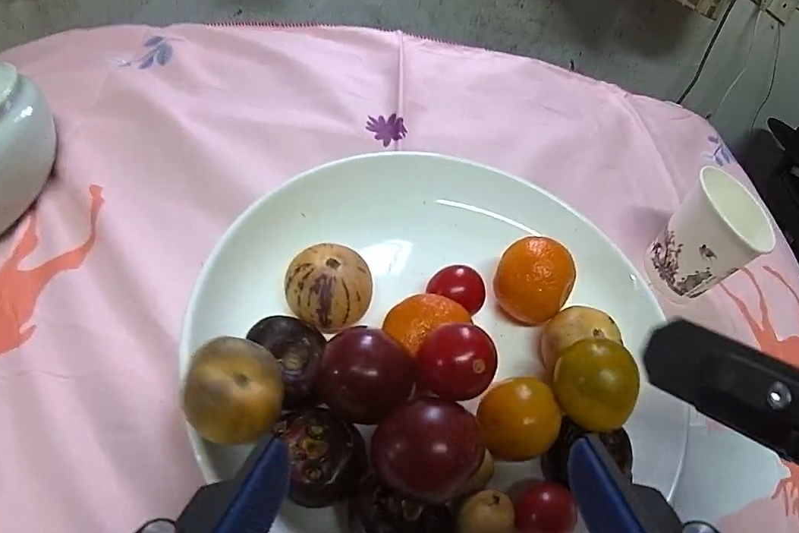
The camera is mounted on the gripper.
### If arms enter from the left and right edges of the photo and the nearer arm always does the grasp, should the right arm take the paper cup?
Yes

### If the paper cup were turned to face the red tomato at 458,282, would it be facing to the left or right in the photo?
Left

### Does nudging the red tomato at 458,282 on its right side, as the camera sees it, move it farther or closer, relative to the tan round fruit at 328,282?
Closer

